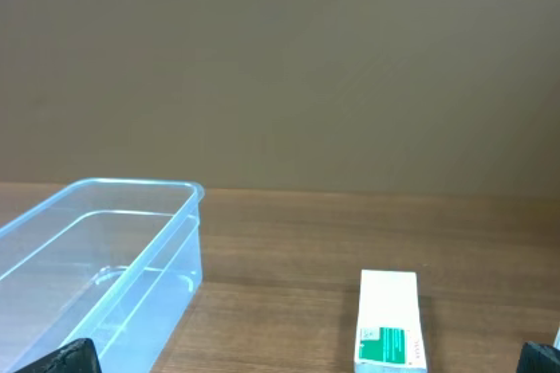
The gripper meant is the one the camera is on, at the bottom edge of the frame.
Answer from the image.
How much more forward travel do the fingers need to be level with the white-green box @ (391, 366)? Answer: roughly 160 mm
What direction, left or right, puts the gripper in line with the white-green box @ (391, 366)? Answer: right
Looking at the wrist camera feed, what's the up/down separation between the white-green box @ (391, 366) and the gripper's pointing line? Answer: 163 mm down
